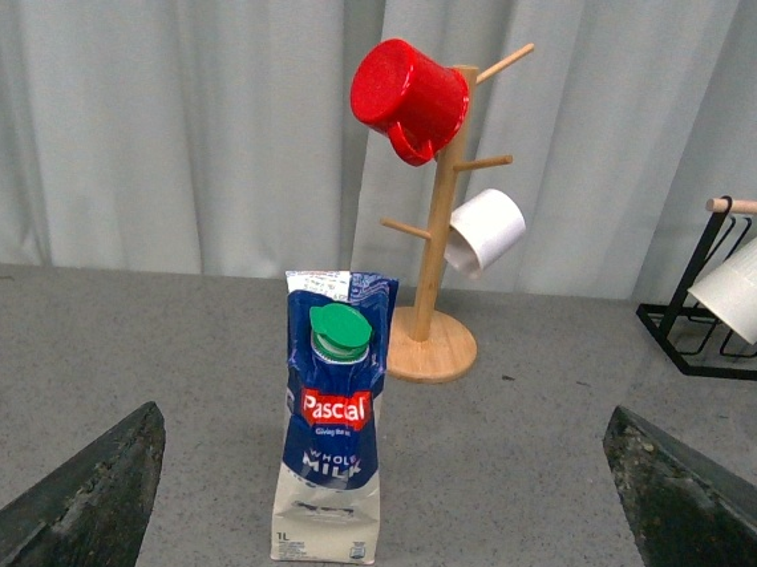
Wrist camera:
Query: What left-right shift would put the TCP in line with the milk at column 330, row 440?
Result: left 1.1 cm
